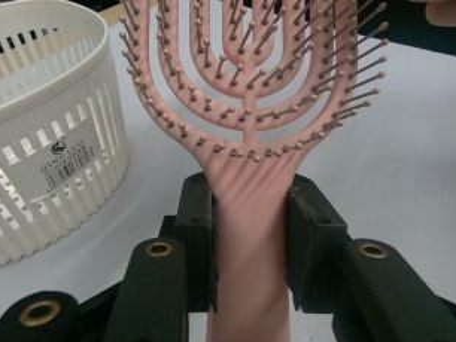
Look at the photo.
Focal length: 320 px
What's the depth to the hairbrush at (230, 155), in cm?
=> 7.9 cm or so.
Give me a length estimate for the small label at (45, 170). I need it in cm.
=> It comes to about 4.9 cm.
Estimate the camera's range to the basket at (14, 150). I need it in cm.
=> The depth is 14.7 cm.
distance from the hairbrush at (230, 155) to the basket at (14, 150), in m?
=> About 0.118 m, straight-line.
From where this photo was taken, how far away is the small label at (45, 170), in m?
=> I'd say 0.164 m.
